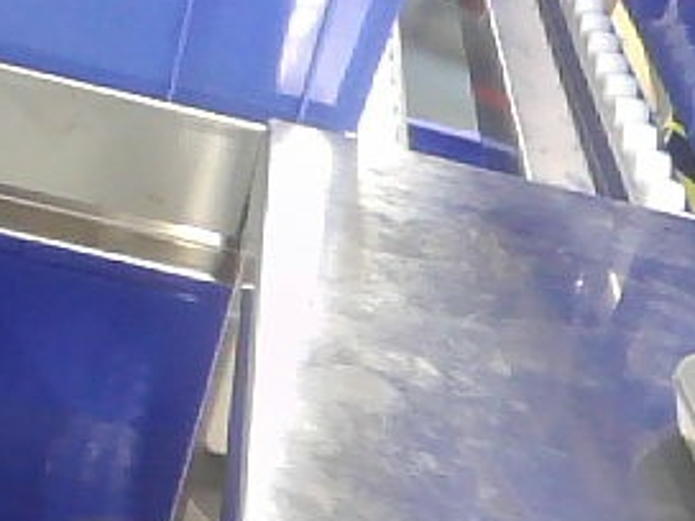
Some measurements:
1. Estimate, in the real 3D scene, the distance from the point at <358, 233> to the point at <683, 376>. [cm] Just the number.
13.8
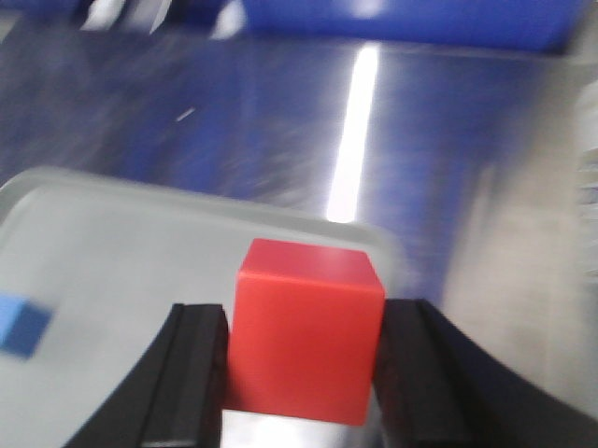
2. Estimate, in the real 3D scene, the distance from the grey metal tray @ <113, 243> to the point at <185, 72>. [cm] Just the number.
18.6
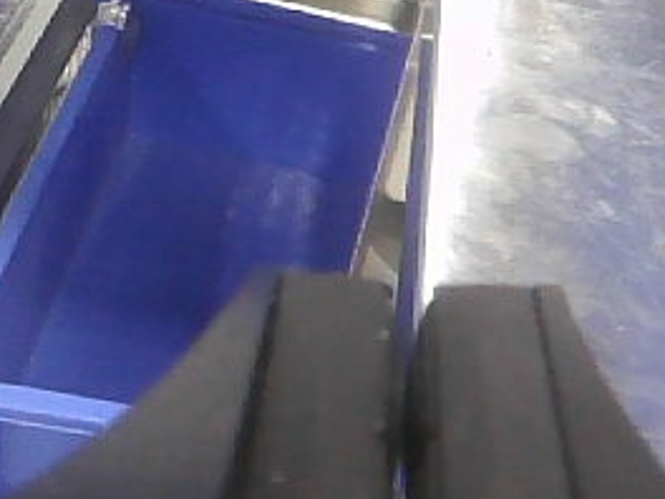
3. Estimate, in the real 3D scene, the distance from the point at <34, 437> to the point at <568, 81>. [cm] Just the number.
47.7
